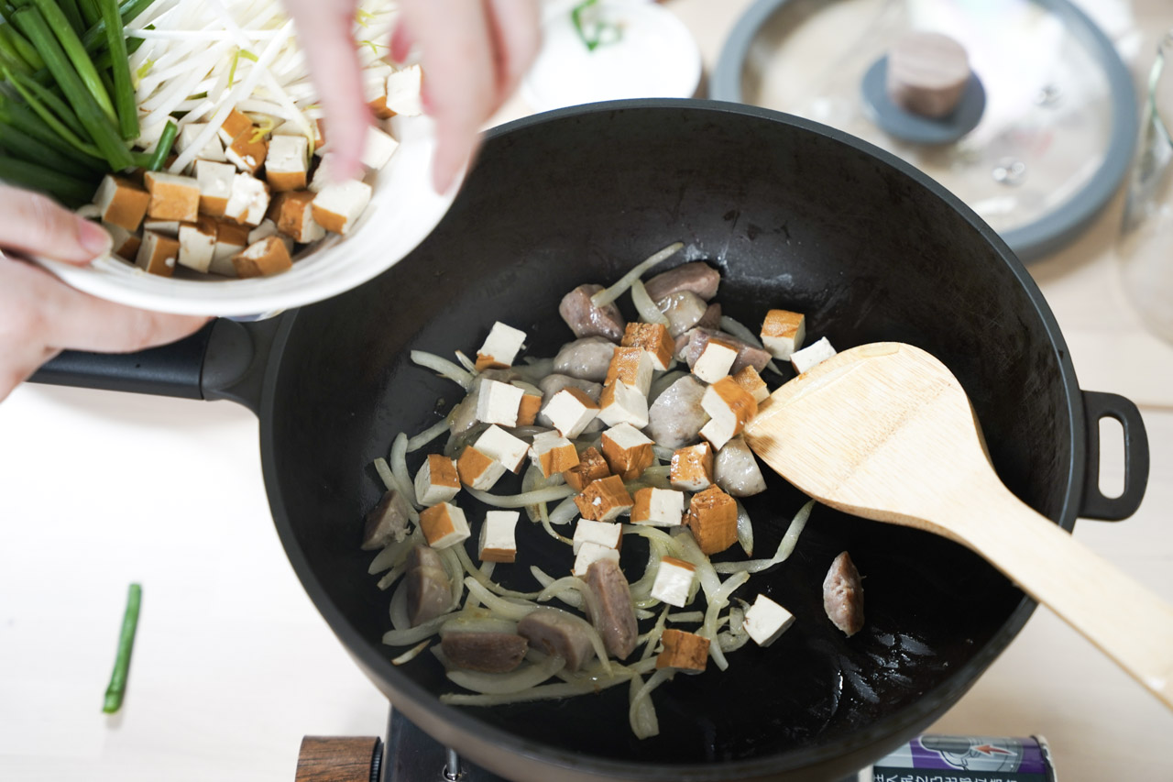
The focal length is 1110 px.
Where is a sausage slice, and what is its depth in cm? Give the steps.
Pixel: (612, 609)
Edges: (602, 559), (624, 659)
Apparent size = sqrt((624 - 602)**2 + (659 - 559)**2) = 102 px
Physical size ~ 3.7 cm
Distance = focal length * physical size / apparent size = 1110 * 3.7 / 102 = 40.3 cm
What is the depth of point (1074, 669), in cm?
43.8
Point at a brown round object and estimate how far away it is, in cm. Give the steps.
Pixel: (926, 73)
Edges: (926, 33), (928, 115)
Apparent size = sqrt((928 - 926)**2 + (115 - 33)**2) = 82 px
Physical size ~ 4.0 cm
Distance = focal length * physical size / apparent size = 1110 * 4.0 / 82 = 54.1 cm
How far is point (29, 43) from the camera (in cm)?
37.2
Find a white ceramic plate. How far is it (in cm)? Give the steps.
Pixel: (312, 268)
Edges: (87, 292), (456, 187)
Apparent size = sqrt((456 - 87)**2 + (292 - 187)**2) = 384 px
Physical size ~ 12.1 cm
Distance = focal length * physical size / apparent size = 1110 * 12.1 / 384 = 35.0 cm
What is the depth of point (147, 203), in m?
0.38
